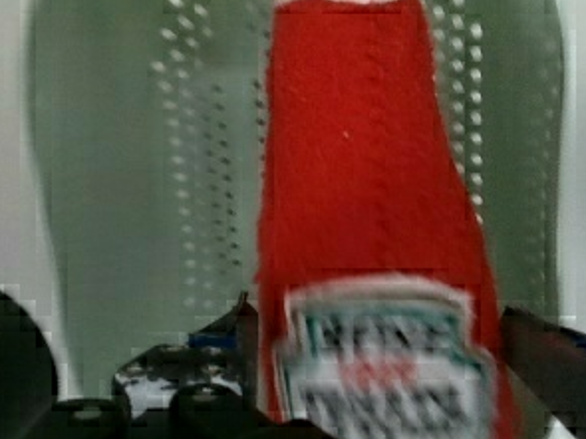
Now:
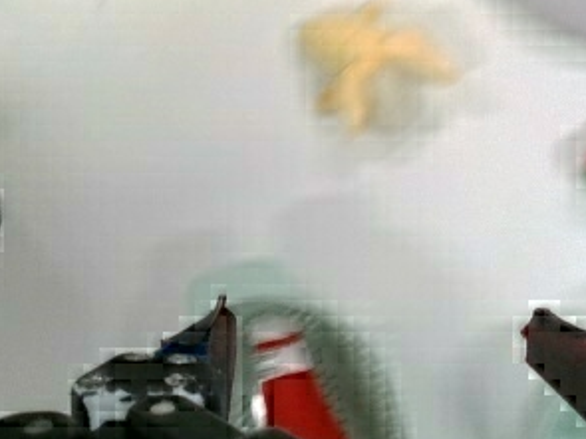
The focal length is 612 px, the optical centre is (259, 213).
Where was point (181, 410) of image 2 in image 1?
on the gripper
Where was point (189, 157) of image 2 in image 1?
out of view
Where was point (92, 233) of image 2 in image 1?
out of view
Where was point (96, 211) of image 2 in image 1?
out of view
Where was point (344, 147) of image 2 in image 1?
out of view
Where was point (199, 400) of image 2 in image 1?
on the gripper
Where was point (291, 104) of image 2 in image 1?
out of view
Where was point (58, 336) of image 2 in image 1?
out of view
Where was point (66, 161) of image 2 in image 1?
out of view
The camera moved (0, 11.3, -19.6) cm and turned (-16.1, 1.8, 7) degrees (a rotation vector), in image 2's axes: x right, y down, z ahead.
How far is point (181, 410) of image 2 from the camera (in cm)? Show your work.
Same point in image 1: it moves with the camera, so can't triangulate
Depth ~ 10.1 cm
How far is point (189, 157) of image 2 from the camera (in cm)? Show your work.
Same point in image 1: out of view, so can't triangulate
Depth ~ 42.7 cm
